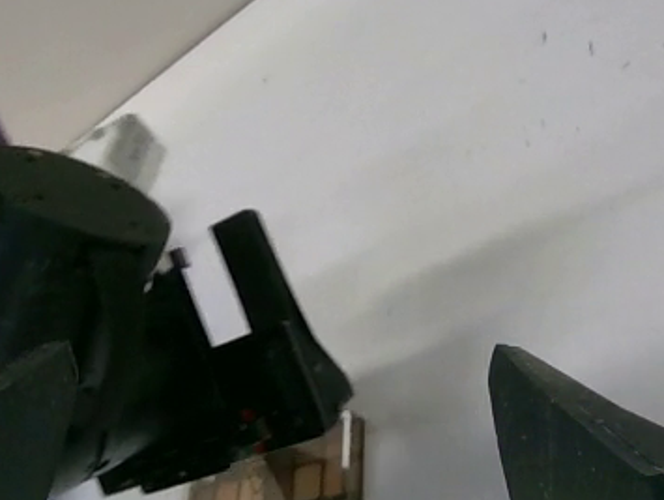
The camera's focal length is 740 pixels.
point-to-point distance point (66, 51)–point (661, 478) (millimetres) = 844
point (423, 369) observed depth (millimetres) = 382
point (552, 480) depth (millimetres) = 112
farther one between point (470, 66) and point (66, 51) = point (66, 51)
